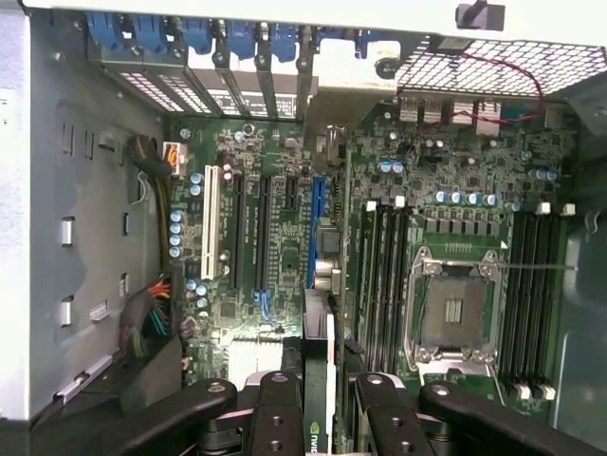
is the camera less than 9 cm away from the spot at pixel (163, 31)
No
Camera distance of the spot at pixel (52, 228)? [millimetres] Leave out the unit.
163
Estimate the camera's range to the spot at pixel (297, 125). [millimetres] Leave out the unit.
291
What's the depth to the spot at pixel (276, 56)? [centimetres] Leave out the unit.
17.6
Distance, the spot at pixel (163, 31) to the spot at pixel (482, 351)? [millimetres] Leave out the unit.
314
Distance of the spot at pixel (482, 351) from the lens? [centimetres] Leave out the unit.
30.4
